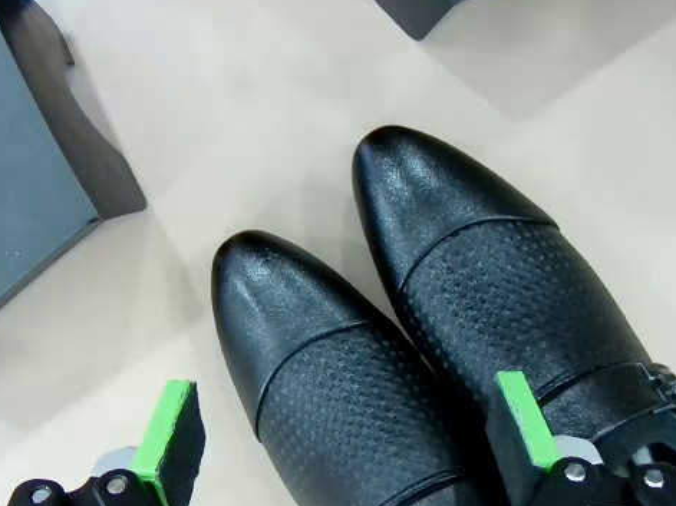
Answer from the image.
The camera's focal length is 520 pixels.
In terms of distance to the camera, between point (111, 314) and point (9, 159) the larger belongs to point (111, 314).
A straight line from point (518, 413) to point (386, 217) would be 120 millimetres long.
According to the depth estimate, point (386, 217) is 221 millimetres from the camera.
